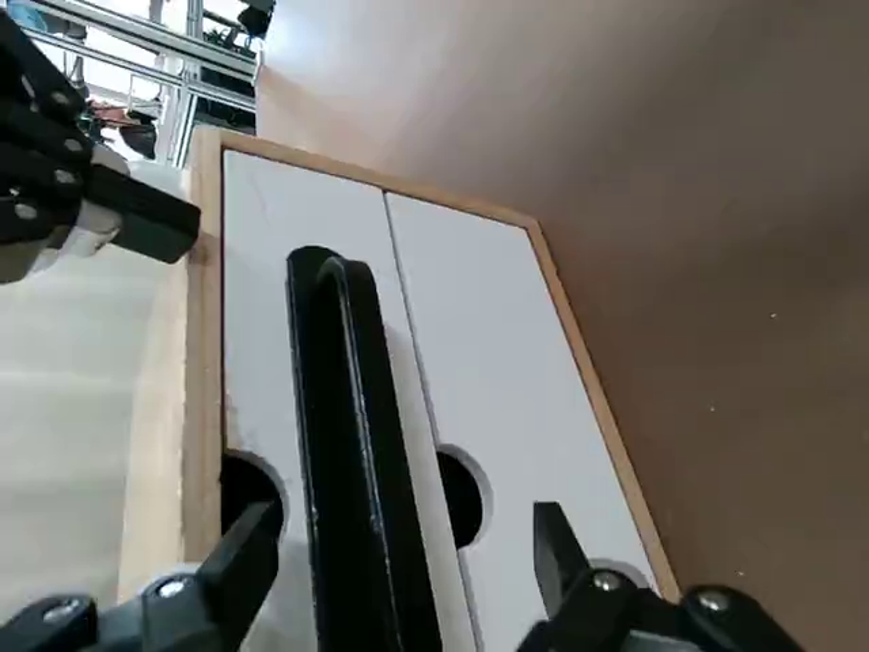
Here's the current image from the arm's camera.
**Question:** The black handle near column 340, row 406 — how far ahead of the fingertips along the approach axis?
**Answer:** Estimated 3.2 centimeters.

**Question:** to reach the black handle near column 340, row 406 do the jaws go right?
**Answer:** No.

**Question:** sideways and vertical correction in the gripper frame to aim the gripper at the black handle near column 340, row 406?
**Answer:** It's 2.5 centimeters to the left and 2.3 centimeters up.

